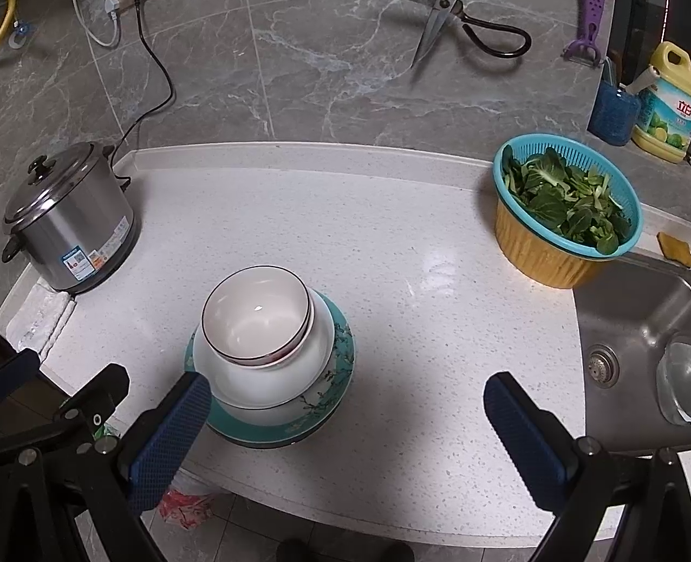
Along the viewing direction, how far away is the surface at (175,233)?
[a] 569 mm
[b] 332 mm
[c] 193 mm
a
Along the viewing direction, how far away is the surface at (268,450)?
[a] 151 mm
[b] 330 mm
b
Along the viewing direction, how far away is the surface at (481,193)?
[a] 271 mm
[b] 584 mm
b
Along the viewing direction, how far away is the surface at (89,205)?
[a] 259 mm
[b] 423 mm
b
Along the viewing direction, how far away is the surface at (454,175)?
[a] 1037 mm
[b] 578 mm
b
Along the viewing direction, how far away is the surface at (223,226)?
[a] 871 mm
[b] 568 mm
b
